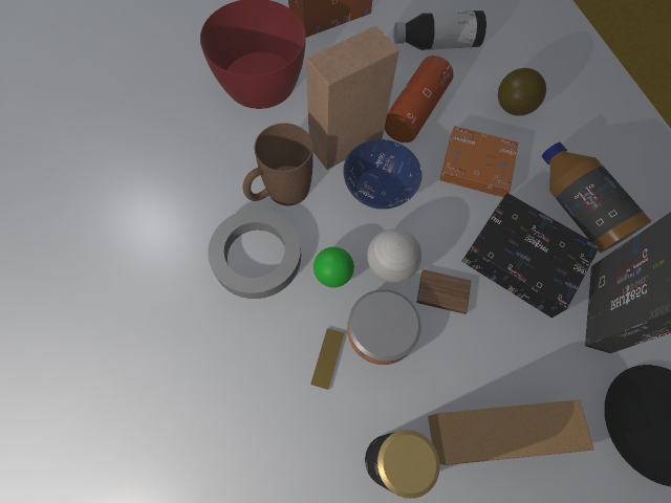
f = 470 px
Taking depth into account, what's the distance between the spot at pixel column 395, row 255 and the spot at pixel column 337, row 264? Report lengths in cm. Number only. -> 7
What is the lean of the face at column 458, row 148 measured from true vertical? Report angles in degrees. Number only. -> 90
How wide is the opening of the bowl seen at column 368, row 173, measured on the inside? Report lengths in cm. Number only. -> 10
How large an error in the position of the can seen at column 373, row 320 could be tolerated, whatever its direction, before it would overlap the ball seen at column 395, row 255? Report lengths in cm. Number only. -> 1
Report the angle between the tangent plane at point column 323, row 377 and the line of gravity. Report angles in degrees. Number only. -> 90
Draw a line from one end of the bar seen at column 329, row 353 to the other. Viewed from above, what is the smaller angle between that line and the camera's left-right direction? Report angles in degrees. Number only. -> 74
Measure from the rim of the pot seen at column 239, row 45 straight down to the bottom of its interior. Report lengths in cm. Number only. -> 8
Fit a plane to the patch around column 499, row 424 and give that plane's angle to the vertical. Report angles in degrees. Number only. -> 90
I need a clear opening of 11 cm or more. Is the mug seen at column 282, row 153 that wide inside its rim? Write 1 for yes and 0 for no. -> 0
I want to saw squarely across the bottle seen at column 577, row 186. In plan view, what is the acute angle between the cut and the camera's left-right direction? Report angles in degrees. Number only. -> 32
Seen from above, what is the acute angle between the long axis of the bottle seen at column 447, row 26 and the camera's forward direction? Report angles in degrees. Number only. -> 80
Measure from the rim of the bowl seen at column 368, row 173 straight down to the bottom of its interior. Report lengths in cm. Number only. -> 4
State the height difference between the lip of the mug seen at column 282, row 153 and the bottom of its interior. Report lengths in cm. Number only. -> 8
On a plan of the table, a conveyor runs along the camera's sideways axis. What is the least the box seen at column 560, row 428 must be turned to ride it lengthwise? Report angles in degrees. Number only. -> 5
